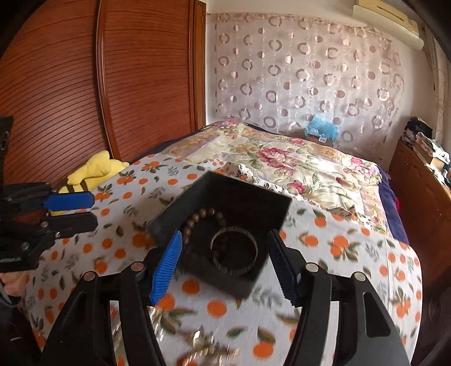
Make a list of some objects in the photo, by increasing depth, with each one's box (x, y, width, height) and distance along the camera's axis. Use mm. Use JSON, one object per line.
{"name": "black open box", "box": [147, 171, 144, 127], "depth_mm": 236}
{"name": "brown beaded bracelet", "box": [182, 208, 44, 37], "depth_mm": 248}
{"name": "yellow plush toy", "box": [50, 150, 79, 66], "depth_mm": 513}
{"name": "floral bedspread", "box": [162, 120, 227, 113], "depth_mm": 804}
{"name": "blue tissue pack", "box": [304, 116, 35, 26], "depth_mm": 1603}

